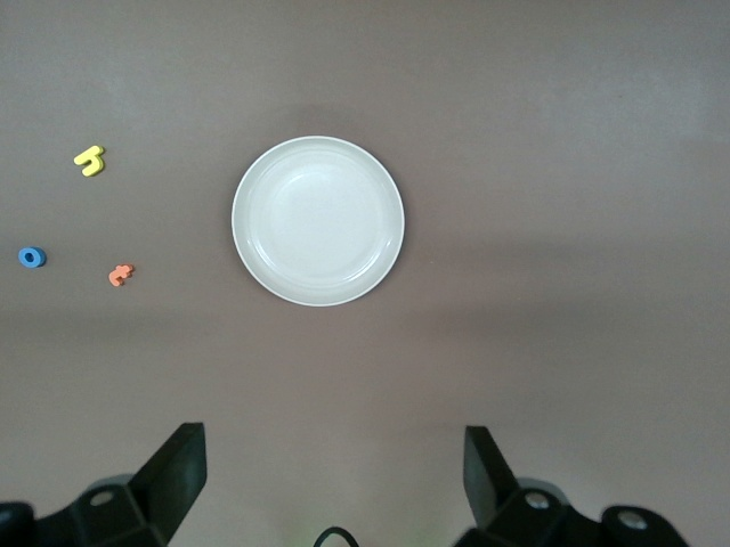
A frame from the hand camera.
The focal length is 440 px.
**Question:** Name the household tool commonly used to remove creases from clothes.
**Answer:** An iron

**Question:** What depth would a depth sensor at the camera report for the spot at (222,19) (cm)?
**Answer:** I'd estimate 47.3 centimeters.

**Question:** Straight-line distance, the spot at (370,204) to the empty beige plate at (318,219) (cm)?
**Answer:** Somewhere around 6.4 centimeters.

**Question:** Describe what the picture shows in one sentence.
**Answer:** A pale round plate and three small colourful letter-like pieces lie on a plain greyish-brown surface, with black gripper parts along the bottom edge.

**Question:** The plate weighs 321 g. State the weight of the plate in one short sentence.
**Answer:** The plate weighs 321 g.

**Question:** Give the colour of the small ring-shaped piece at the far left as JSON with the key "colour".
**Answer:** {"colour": "blue"}

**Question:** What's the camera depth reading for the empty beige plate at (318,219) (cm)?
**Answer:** Somewhere near 52.8 centimeters.

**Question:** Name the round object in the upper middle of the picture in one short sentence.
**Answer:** It is a plate.

